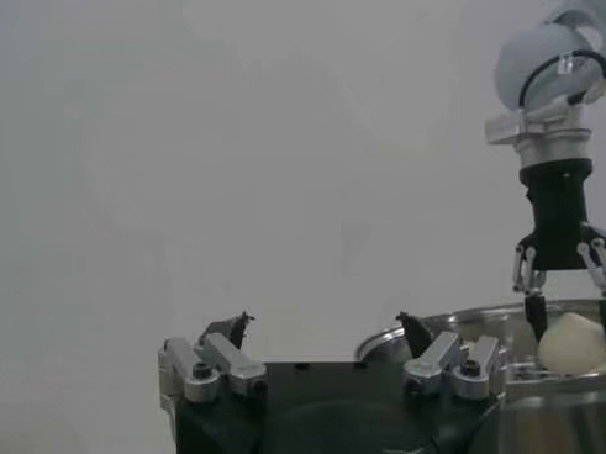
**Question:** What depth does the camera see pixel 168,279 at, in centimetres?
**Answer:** It's roughly 68.9 centimetres from the lens.

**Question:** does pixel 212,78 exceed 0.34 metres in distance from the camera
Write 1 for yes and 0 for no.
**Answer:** 1

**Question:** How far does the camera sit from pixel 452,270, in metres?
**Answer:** The camera is 0.723 metres from pixel 452,270.

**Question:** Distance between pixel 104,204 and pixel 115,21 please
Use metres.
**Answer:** Best guess: 0.311 metres.

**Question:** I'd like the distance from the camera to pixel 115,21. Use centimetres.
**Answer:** 68.7 centimetres from the camera.

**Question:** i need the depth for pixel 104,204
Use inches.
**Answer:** Roughly 26.8 inches.

